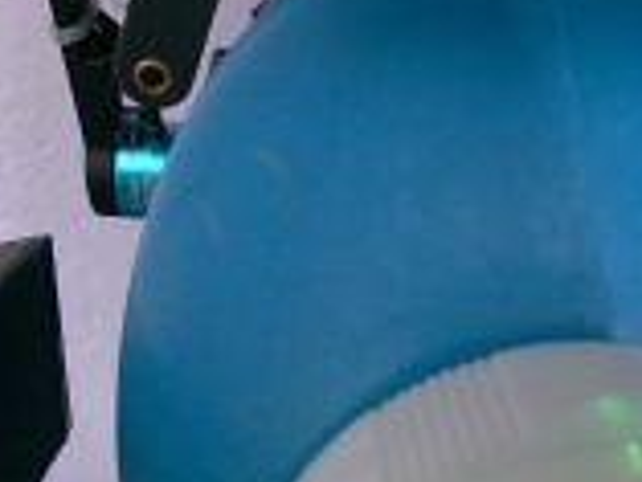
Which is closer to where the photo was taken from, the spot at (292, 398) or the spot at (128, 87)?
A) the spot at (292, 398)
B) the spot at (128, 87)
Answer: A)
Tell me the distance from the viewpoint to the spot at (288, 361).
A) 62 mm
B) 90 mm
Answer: A)
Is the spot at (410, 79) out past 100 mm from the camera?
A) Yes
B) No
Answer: B)
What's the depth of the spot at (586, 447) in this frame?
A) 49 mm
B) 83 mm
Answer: A)
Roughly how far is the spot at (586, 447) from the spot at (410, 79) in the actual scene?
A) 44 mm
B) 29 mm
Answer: B)
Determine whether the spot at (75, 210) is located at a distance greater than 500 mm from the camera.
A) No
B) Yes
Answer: A)
